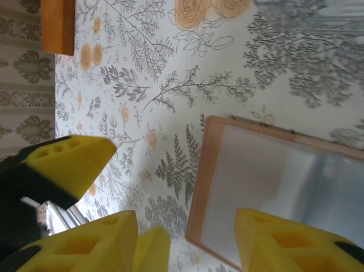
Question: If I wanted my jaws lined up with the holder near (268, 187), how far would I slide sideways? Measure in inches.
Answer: 2.2 inches to the right.

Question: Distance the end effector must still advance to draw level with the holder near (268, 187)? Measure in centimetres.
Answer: About 5.0 centimetres.

